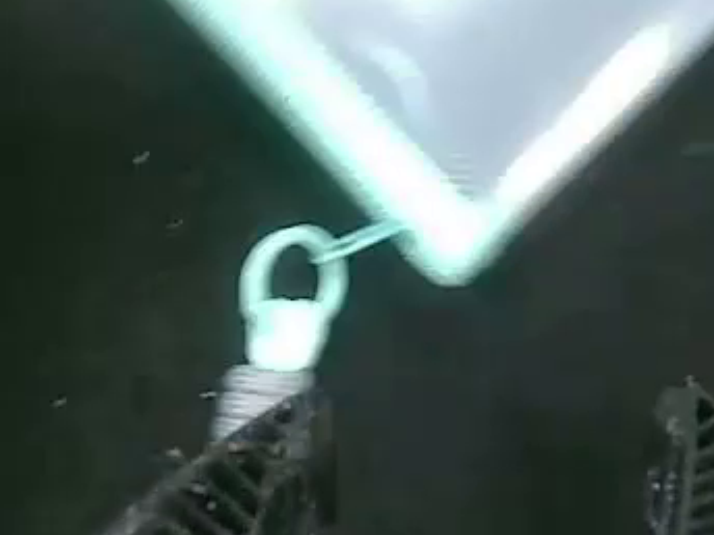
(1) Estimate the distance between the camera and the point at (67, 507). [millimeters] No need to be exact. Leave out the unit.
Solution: 196
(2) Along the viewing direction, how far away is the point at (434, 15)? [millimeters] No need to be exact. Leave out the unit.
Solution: 205
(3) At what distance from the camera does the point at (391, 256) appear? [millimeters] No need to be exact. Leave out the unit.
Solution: 203
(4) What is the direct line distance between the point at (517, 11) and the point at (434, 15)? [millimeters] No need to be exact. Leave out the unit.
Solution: 18
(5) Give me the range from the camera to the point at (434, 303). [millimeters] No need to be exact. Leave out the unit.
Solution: 203
